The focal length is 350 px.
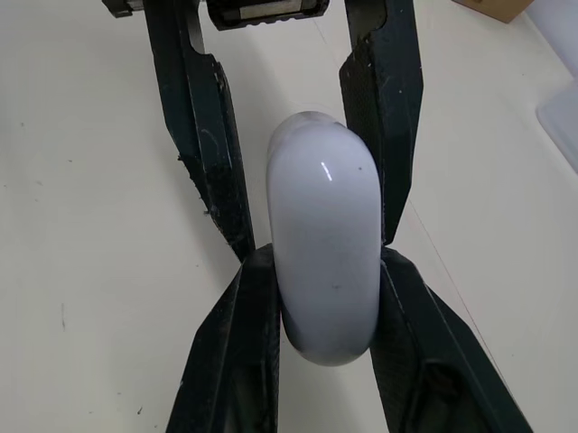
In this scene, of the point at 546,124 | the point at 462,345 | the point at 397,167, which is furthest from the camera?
the point at 546,124

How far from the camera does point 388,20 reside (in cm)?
8.6

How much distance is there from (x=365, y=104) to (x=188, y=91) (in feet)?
0.150

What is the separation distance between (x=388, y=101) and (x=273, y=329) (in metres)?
0.061

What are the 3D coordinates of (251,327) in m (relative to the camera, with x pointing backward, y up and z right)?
(-0.062, -0.019, -0.007)

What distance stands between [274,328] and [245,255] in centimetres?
3.8

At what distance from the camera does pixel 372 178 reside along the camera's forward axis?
65 millimetres

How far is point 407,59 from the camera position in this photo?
0.286 feet

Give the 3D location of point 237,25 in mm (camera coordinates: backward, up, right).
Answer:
(-112, 62, -17)

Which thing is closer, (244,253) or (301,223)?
(301,223)

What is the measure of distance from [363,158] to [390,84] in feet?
0.107

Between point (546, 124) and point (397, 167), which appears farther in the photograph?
point (546, 124)

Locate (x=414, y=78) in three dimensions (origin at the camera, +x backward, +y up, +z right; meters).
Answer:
(-0.088, 0.035, 0.031)

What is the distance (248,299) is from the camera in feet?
0.222

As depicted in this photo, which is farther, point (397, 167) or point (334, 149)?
point (397, 167)

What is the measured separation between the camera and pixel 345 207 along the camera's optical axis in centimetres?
6.2

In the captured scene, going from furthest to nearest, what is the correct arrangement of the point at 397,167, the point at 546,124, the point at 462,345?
the point at 546,124, the point at 397,167, the point at 462,345

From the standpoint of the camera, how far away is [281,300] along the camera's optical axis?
0.073 metres

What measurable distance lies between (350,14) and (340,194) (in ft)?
0.232

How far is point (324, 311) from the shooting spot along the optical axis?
67 mm

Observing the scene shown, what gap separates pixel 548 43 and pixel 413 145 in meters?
0.649

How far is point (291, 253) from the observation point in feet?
0.217

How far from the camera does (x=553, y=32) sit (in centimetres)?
54.7
